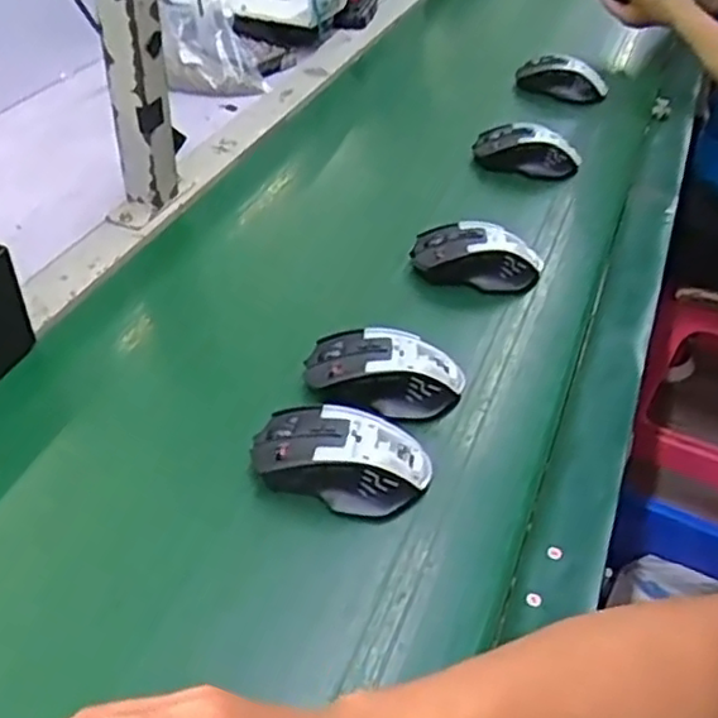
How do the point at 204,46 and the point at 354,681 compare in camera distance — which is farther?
the point at 204,46

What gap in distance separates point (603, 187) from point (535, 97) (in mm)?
222

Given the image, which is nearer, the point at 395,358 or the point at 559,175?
the point at 395,358

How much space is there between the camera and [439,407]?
57.4 centimetres

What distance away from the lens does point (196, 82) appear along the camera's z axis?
948 mm

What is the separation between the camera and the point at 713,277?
1.16 meters

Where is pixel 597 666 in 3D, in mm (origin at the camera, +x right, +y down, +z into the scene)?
(113, 146, 377)

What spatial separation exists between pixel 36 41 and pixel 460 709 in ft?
2.83

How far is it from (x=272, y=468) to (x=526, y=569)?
0.558 feet

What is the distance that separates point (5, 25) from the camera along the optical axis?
0.89 meters

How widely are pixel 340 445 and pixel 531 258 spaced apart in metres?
0.30

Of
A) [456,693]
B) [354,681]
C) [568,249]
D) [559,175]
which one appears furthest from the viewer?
[559,175]

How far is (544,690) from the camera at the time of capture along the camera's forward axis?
0.36 m

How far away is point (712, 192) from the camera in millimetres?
1103

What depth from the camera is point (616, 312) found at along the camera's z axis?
0.69 metres

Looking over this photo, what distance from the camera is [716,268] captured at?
1.16 m

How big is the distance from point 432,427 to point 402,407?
0.03 m

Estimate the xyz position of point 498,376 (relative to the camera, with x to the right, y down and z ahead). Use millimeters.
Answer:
(109, 13, 615)

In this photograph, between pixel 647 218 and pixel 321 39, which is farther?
pixel 321 39

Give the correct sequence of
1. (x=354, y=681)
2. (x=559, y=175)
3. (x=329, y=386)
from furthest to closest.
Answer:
(x=559, y=175), (x=329, y=386), (x=354, y=681)

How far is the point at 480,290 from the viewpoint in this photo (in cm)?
69.5

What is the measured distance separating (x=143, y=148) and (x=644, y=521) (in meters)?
0.83

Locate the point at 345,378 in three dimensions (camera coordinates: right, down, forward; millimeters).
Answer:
(-10, 14, 567)
